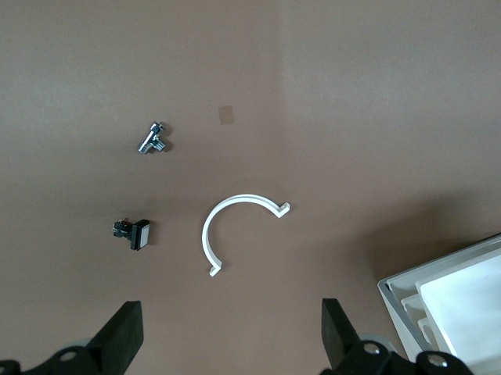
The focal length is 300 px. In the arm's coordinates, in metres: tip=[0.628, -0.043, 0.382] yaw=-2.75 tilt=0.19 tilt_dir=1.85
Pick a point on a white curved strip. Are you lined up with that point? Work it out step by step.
White curved strip: at (244, 198)
Going straight down, the gripper lands at: (251, 165)
Offset right in the picture ≈ -0.013 m
Offset up in the picture ≈ -0.058 m
Picture right, in the arm's axes = (cos(yaw), sin(yaw)) = (cos(-2.75), sin(-2.75)) = (-0.924, -0.382)
Picture up, in the arm's axes = (-sin(yaw), cos(yaw)) = (0.382, -0.924)
Move = offset right * picture right + offset up * picture up = -0.013 * (-0.924, -0.382) + (-0.058) * (0.382, -0.924) = (-0.010, 0.059) m
New position = tip + move = (0.628, -0.043) + (-0.010, 0.059) = (0.618, 0.016) m
Distance to move = sqrt((-0.010)^2 + 0.059^2) = 0.060 m
Lined up (within 0.02 m)? 0.060 >= 0.02, so no
